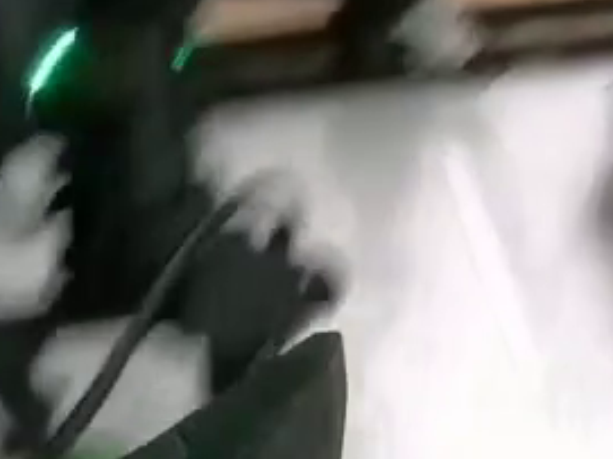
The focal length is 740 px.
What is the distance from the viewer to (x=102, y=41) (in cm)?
26.1

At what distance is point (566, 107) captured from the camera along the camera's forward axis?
61.8 centimetres

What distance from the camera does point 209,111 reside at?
0.646 metres

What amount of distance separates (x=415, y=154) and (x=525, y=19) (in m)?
0.193

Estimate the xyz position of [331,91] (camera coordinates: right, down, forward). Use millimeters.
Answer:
(25, -121, 650)

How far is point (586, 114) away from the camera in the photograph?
0.611 m

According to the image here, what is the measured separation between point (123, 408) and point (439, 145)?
31.3 centimetres

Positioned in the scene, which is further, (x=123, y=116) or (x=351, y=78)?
(x=351, y=78)

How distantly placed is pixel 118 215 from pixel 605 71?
1.644ft

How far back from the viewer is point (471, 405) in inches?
18.80

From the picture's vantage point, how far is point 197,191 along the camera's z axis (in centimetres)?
31.5

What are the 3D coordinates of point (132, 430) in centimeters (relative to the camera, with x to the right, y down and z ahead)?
(-10.8, 12.9, 49.4)

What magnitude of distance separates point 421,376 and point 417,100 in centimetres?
25.8

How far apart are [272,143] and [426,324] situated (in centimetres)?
20.8

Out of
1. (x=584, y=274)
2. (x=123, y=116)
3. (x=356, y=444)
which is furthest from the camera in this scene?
(x=584, y=274)

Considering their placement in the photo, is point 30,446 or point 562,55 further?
point 562,55

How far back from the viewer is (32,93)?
0.766 ft

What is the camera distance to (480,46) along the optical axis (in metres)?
0.649

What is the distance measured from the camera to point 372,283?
1.766 feet

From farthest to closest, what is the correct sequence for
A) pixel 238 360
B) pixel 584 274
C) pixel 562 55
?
pixel 562 55, pixel 584 274, pixel 238 360

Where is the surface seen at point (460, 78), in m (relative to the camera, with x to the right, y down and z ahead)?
(0.139, -0.137, 0.647)

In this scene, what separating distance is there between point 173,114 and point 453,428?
283 mm

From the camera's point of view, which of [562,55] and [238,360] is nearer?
[238,360]
